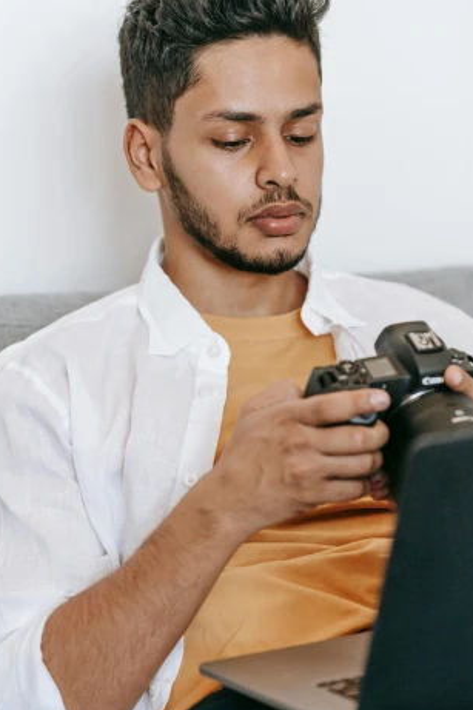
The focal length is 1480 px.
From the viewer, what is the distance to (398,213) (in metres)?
2.20

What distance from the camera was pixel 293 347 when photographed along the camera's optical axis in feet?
5.17

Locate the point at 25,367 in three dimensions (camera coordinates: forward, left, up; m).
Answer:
(1.45, 0.21, -0.01)

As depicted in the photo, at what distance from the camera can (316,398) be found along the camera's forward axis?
112cm

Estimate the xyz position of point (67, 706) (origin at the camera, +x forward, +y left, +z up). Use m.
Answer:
(1.28, 0.15, -0.30)

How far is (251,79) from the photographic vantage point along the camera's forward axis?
5.01 ft

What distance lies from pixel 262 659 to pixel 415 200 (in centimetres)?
110

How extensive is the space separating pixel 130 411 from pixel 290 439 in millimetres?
335

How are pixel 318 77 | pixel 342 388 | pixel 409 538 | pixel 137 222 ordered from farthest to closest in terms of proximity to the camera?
pixel 137 222 > pixel 318 77 > pixel 342 388 > pixel 409 538

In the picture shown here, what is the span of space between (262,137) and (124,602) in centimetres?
52

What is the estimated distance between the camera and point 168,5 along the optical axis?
156 centimetres

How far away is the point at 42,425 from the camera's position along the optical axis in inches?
55.7

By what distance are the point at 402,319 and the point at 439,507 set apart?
2.51 ft

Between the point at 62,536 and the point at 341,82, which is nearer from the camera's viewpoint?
the point at 62,536

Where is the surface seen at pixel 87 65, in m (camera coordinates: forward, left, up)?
(1.93, 0.20, 0.38)

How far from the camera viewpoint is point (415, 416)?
109 centimetres

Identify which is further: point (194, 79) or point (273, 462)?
point (194, 79)

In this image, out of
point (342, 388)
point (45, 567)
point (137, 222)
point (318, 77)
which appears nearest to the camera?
point (342, 388)

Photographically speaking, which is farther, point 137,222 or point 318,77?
point 137,222

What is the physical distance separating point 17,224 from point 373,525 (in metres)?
0.69

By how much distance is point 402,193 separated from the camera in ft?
7.23

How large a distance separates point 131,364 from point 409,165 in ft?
2.79

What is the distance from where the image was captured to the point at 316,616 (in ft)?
4.54
